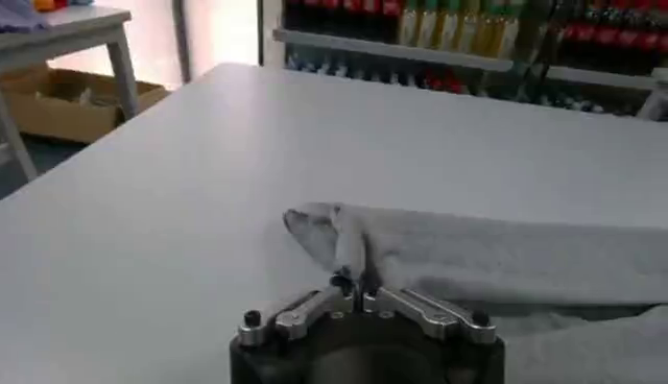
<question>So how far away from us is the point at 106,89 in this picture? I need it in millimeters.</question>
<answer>1996 mm</answer>
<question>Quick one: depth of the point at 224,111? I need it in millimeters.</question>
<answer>458 mm</answer>
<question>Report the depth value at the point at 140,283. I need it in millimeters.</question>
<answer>219 mm</answer>
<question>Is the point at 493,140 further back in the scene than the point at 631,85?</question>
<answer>no</answer>
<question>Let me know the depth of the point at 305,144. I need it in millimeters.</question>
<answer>402 mm</answer>
